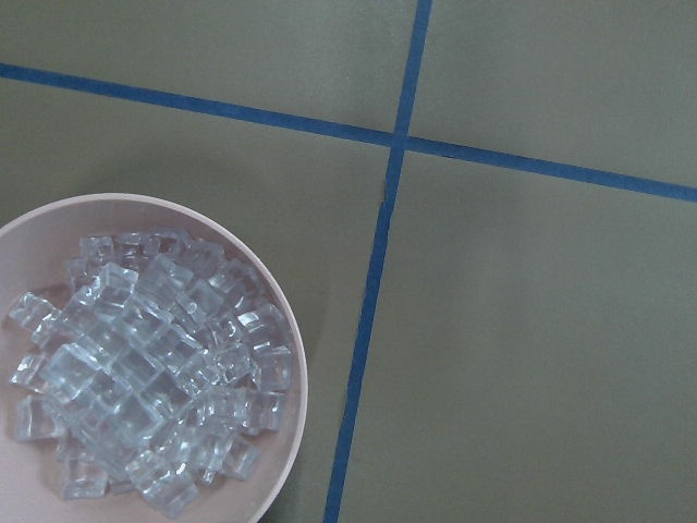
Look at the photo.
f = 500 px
Quick one: depth of the spot at pixel <585, 269>? Report lengths in centimetres. Answer in a sentence.
Answer: The depth is 35.8 centimetres.
Quick one: depth of the spot at pixel <661, 84>? Report lengths in centimetres. Answer in a sentence.
Answer: The depth is 36.0 centimetres.
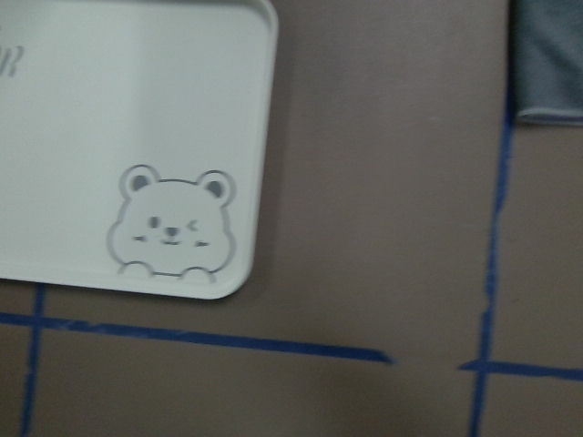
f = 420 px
Quick one: depth of the spot at pixel <62, 180>? Report lengths in centimetres. Answer in a sentence.
Answer: The depth is 38.2 centimetres.
Quick one: depth of the spot at pixel <257, 42>? Report lengths in centimetres. Answer in a sentence.
Answer: The depth is 37.4 centimetres.
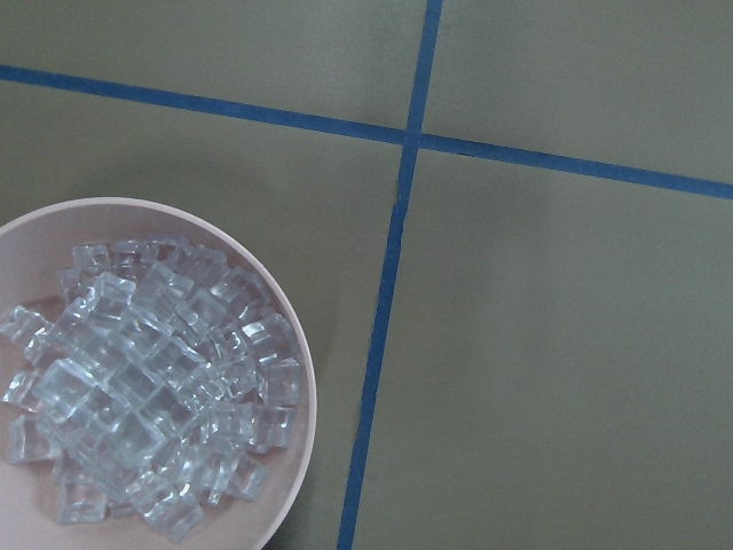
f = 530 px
Quick one: depth of the spot at pixel <125, 329>? Report lengths in centimetres. Answer in a sentence.
Answer: The depth is 29.3 centimetres.
Quick one: depth of the spot at pixel <701, 205>? Report lengths in centimetres. Answer in a sentence.
Answer: The depth is 35.5 centimetres.
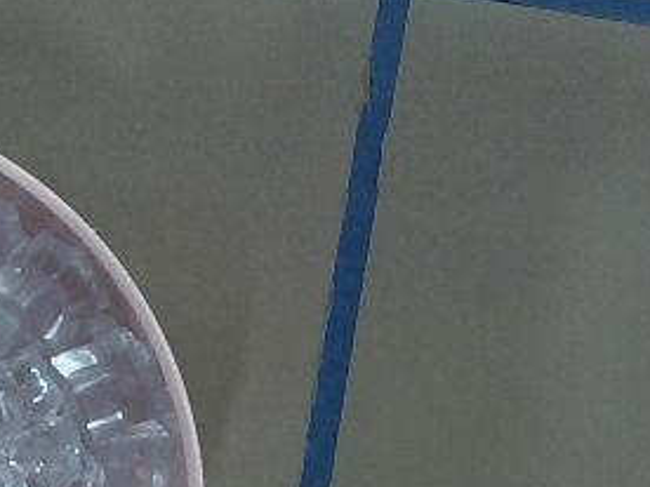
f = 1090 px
Quick one: depth of the spot at pixel <425, 69>? Report lengths in centimetres. Answer in a sentence.
Answer: The depth is 35.5 centimetres.
Quick one: depth of the spot at pixel <436, 8>? Report lengths in centimetres. Answer in a sentence.
Answer: The depth is 35.5 centimetres.
